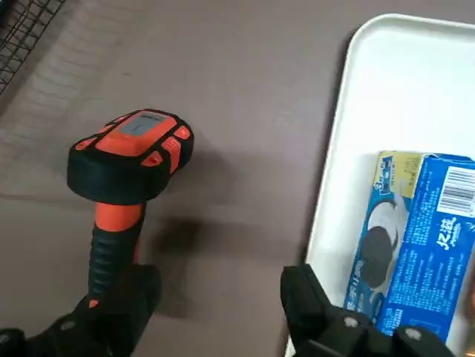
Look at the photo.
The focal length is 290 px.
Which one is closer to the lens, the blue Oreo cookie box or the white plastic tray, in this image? The blue Oreo cookie box is closer.
